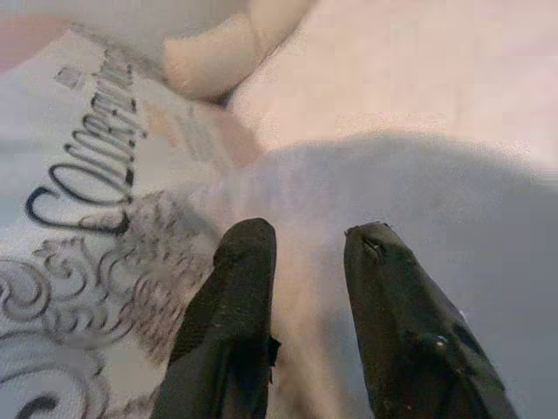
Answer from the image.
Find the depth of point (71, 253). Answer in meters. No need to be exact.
0.18m

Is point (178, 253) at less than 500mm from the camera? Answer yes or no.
yes

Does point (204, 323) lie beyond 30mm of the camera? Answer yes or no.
yes

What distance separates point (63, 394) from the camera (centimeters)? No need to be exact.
13cm

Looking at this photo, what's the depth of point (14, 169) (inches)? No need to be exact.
8in

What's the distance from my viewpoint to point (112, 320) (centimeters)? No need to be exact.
16cm

